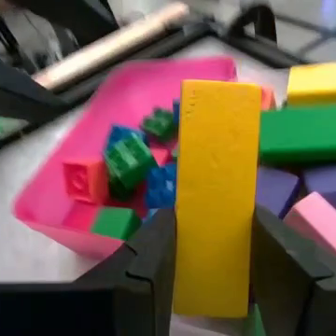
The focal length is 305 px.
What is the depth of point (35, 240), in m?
0.29
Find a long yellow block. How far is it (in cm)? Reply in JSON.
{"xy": [215, 195], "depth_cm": 9.7}
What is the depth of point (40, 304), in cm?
3.5
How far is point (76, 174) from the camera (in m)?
0.25
